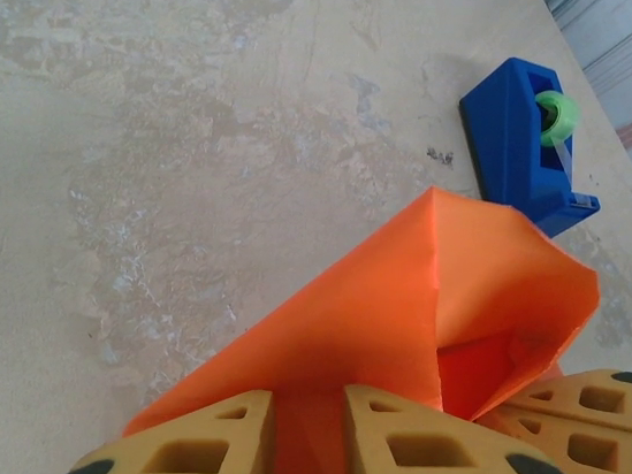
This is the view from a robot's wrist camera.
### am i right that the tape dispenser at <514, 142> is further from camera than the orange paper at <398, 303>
yes

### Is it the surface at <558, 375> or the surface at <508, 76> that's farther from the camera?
The surface at <508, 76> is farther.

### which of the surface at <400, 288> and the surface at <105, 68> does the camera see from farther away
The surface at <105, 68> lies farther out.

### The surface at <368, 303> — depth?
Approximately 8.0 centimeters.

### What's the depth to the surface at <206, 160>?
Roughly 29.9 centimeters from the viewpoint.

